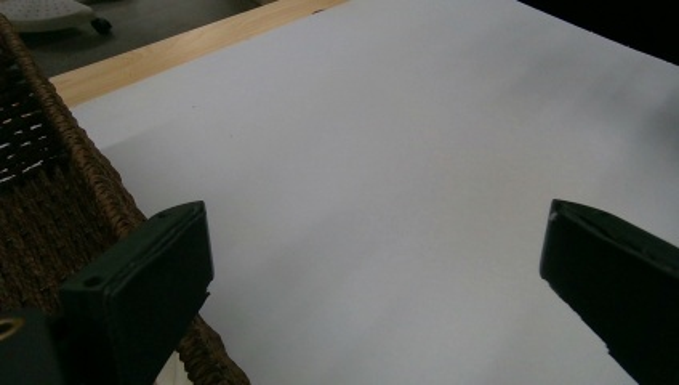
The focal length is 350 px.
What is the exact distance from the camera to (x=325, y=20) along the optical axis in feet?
1.537

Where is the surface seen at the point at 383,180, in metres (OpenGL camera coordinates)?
(0.038, 0.011, -0.305)

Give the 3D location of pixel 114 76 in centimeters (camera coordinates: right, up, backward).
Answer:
(-25.9, 13.4, -39.6)

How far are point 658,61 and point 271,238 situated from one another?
0.550m

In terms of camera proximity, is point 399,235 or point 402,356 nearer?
point 402,356

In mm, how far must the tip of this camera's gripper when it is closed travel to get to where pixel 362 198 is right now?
178

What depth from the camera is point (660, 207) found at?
0.305m

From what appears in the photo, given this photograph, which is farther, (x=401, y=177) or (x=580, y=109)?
(x=580, y=109)

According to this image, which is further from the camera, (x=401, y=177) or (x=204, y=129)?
(x=204, y=129)

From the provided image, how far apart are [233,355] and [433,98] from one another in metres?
0.311

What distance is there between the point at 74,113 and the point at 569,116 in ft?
1.663

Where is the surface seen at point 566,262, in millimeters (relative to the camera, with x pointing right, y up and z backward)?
(53, -16, -80)

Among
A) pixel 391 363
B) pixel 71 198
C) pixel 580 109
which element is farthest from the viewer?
pixel 580 109

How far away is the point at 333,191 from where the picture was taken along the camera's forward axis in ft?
0.962

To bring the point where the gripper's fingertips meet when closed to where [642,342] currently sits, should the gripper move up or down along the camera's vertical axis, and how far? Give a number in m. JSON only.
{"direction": "down", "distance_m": 0.020}

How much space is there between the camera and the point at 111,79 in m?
0.392

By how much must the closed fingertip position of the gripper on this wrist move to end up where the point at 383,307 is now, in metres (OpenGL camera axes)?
(0.020, -0.070, -0.123)

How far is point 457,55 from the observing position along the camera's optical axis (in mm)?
436

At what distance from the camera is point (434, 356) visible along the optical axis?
0.219 m

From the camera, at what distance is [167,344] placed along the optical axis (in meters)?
0.070

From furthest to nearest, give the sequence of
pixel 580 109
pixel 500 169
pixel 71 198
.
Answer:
pixel 580 109, pixel 500 169, pixel 71 198

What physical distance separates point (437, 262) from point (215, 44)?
388mm

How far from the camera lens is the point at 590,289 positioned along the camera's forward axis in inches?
2.93

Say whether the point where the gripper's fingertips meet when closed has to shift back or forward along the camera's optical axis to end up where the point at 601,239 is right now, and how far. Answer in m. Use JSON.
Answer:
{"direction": "back", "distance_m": 0.043}

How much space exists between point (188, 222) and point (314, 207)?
20.4 centimetres

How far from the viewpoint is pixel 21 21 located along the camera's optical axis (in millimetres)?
1322

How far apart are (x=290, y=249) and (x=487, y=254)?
0.150 metres
